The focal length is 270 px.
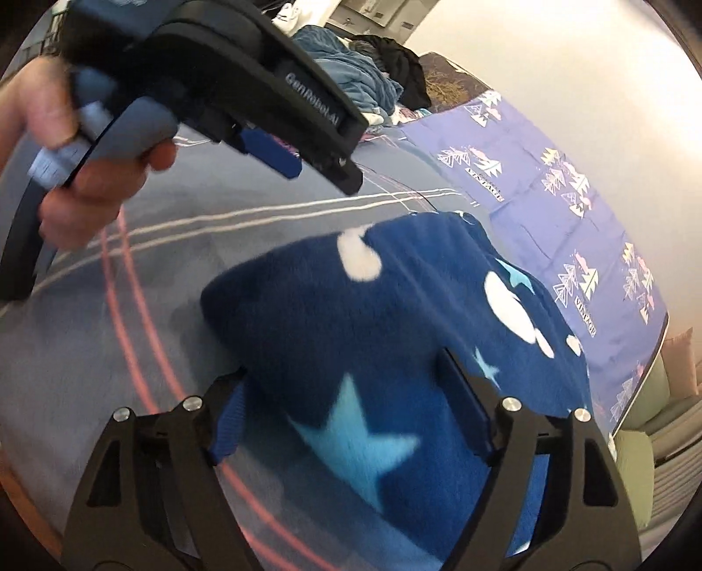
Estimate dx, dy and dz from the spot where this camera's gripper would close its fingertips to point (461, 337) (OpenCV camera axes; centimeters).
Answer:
(5.6, -0.6, 0.1)

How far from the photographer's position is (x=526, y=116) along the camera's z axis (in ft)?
3.151

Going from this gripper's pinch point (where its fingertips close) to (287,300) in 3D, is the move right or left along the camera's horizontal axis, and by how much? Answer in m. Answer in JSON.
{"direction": "left", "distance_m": 0.026}

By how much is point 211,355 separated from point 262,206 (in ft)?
0.421

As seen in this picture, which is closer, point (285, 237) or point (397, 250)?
point (397, 250)

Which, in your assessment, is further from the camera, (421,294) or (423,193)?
(423,193)

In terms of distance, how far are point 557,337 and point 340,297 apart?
0.852 ft

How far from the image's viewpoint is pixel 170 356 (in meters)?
0.093

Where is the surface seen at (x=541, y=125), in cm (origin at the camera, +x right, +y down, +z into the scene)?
(93.9, -76.2, 92.6)

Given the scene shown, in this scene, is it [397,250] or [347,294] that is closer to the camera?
[347,294]

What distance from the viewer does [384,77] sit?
0.763 m

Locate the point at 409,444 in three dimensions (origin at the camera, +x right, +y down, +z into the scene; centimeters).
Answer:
(2.1, 6.0, 8.4)

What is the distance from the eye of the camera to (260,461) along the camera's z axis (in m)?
0.082

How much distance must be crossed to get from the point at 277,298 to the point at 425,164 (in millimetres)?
673

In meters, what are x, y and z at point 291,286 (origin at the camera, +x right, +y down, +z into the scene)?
(-0.024, 0.003, 0.106)

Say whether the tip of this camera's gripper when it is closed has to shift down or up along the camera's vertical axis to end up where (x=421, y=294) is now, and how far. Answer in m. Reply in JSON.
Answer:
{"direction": "up", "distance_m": 0.029}

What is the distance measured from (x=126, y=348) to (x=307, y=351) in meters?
0.081

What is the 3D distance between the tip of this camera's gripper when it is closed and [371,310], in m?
0.030

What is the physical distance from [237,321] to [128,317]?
0.058 m

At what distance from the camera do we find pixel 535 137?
0.917 m

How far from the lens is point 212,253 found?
0.142 meters

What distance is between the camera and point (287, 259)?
0.113 metres

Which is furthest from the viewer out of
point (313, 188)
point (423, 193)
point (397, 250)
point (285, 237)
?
point (423, 193)

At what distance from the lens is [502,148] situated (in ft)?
3.021

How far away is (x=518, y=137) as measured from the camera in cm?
92.7

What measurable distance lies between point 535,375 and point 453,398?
111 mm

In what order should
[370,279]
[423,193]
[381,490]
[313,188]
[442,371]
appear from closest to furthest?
[381,490] → [442,371] → [370,279] → [313,188] → [423,193]
